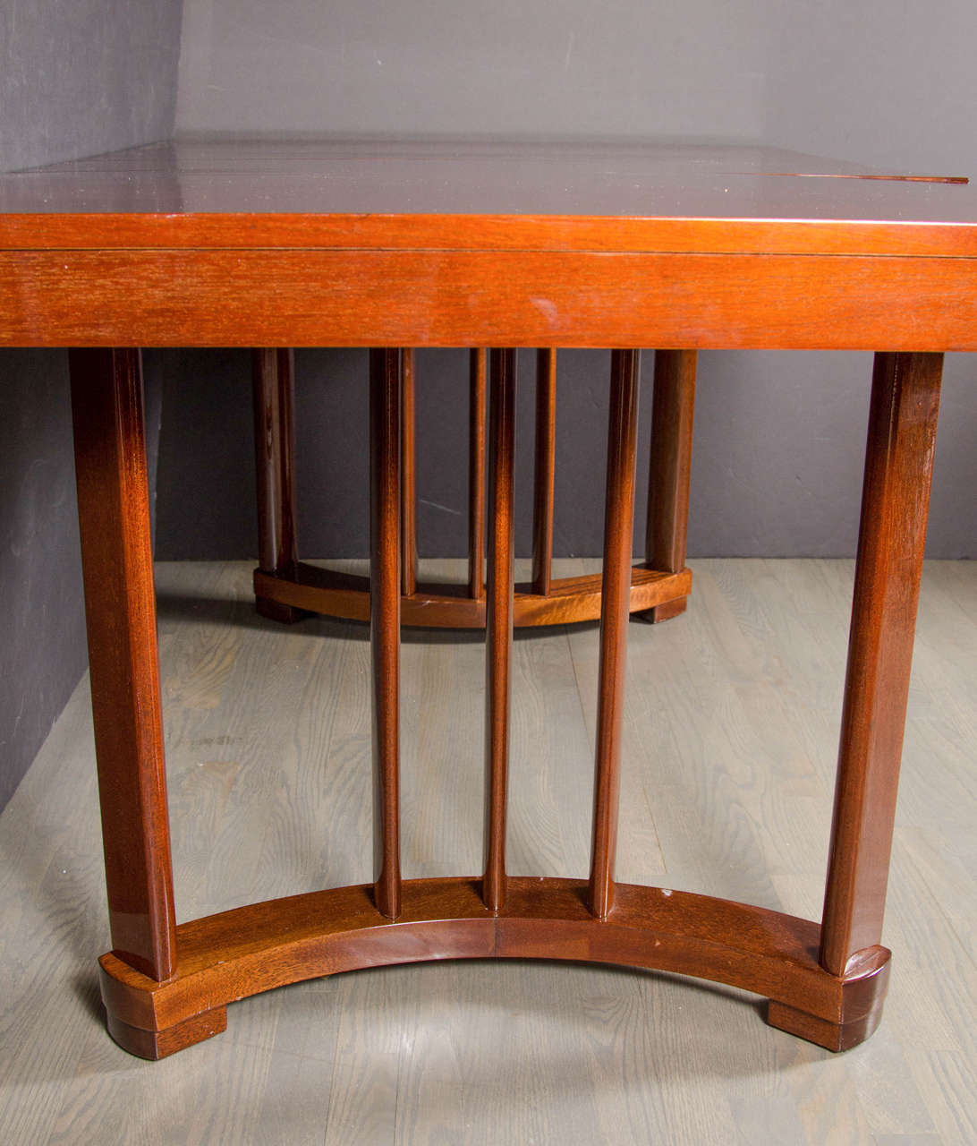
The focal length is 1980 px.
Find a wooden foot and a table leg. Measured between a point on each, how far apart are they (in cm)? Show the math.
Wooden foot: at (849, 1009), depth ≈ 182.5 cm
Table leg: at (878, 692), depth ≈ 173.8 cm
Gap in the image plane ≈ 29.7 cm
Depth gap = 182.5 − 173.8 = 8.7 cm
Straight-line distance = √(gap in the image plane² + depth gap²) = √(29.7² + 8.7²) = 30.9 cm
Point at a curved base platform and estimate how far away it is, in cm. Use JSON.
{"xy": [483, 934], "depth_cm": 189.8}
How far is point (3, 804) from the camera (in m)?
2.22
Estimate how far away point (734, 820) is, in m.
2.23
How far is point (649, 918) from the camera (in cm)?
189.5
